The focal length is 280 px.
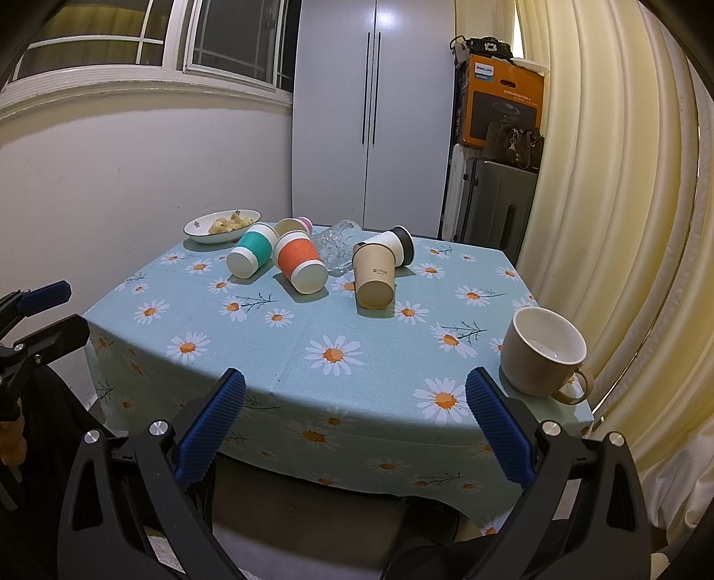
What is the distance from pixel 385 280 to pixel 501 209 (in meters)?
1.04

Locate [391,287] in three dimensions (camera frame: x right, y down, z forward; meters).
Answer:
(0.050, -0.012, 0.363)

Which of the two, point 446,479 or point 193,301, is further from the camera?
point 193,301

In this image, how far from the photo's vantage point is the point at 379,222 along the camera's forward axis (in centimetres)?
175.8

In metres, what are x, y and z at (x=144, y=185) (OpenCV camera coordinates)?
(-0.673, -0.358, 0.636)

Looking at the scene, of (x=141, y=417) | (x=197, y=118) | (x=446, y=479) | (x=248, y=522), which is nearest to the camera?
(x=446, y=479)

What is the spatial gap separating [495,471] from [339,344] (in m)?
0.25

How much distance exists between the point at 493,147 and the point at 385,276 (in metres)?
1.14

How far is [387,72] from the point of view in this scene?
1225 mm

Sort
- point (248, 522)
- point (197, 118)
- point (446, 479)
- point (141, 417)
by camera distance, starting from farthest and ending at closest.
point (197, 118) → point (248, 522) → point (141, 417) → point (446, 479)

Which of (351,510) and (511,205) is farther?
(511,205)

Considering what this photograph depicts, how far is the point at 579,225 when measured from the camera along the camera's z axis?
2.584ft

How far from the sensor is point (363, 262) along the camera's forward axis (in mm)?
395

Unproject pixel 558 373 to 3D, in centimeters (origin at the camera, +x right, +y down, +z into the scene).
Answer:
(20.2, 7.5, 20.8)

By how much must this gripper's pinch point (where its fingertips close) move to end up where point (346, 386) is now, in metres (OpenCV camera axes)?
(-0.008, 0.055, 0.141)

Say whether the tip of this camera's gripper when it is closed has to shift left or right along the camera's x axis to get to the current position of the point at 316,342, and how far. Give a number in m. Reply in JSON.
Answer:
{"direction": "left", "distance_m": 0.046}

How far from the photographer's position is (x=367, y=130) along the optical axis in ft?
4.77

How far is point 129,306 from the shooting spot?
0.35 metres

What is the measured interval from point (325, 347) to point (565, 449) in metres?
0.28

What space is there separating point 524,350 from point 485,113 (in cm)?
136.8

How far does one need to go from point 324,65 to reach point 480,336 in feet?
5.85

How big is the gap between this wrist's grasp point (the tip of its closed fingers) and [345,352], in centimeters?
18.6

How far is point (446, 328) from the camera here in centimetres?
35.6

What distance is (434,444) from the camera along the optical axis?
0.793ft

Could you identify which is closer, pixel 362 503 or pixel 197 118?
pixel 362 503

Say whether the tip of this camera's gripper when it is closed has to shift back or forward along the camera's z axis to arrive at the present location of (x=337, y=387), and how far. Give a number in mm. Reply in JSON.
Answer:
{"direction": "forward", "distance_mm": 139}

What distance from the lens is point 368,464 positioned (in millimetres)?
295
